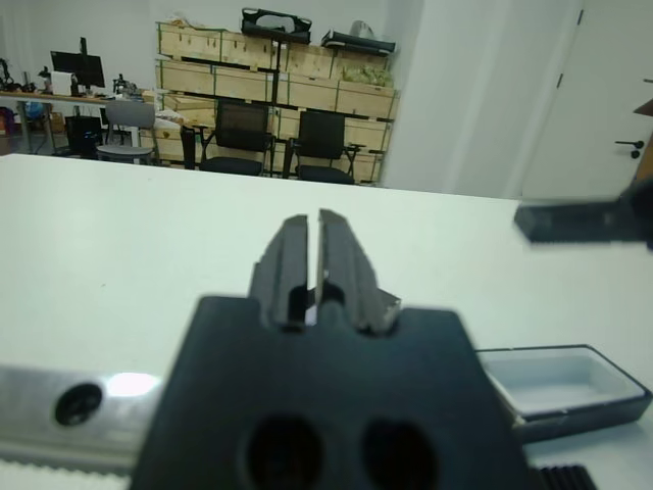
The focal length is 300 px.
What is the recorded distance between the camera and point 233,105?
8.091 ft

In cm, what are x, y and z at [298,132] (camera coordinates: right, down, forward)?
(-8.8, -99.9, 262.8)

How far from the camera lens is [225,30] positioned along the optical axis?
2.693 m

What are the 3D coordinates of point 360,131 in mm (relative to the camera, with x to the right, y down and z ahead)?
(494, -1093, 2849)

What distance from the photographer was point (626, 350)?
265mm

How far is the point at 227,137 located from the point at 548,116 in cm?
261.5

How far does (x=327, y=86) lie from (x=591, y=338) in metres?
2.951

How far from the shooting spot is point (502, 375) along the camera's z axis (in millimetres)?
206

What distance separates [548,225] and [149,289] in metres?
0.281

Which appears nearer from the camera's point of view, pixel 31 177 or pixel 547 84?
pixel 31 177

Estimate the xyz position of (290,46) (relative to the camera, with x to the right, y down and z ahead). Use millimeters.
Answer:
(-166, -1829, 2747)

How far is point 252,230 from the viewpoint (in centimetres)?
38.9

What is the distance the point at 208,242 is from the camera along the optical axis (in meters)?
0.344

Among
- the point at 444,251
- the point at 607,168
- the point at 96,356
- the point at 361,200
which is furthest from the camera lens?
the point at 607,168

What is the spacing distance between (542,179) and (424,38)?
1462 mm

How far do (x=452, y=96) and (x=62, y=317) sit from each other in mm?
3012

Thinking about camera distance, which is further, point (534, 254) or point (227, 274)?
point (534, 254)

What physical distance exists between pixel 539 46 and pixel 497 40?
0.316 metres

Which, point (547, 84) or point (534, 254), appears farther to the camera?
point (547, 84)

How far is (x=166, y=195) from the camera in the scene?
46.8 centimetres

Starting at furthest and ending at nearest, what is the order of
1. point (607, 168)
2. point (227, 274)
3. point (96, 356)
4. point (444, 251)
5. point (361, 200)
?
point (607, 168), point (361, 200), point (444, 251), point (227, 274), point (96, 356)

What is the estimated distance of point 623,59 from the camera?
1.808m

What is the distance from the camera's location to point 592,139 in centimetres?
203.0
